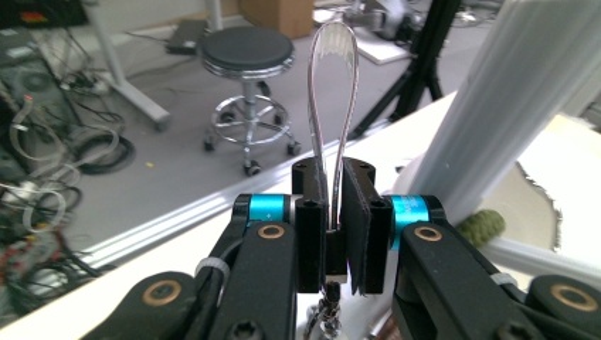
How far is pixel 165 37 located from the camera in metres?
1.987

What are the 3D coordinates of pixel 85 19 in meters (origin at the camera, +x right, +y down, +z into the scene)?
(-1.363, -0.958, 1.934)

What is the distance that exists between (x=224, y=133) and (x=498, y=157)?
132.0 cm

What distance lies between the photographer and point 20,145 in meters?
1.118

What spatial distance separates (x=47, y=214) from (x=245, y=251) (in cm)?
125.8

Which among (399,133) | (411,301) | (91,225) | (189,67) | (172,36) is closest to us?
(411,301)

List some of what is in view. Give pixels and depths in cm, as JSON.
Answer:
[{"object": "white ribbed column", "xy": [510, 106], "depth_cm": 5.9}]

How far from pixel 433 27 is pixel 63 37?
2.013 meters

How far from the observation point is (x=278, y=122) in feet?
4.481

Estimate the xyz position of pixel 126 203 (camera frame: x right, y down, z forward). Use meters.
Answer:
(-0.619, 0.118, 1.089)

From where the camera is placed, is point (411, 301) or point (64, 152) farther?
point (64, 152)

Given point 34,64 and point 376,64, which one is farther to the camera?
point 376,64

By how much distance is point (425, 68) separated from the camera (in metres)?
1.288

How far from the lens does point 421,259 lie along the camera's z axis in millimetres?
61

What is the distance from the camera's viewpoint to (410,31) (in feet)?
6.941

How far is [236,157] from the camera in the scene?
128.7cm

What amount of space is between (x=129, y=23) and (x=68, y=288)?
1201 millimetres

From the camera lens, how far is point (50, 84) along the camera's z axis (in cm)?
114.3
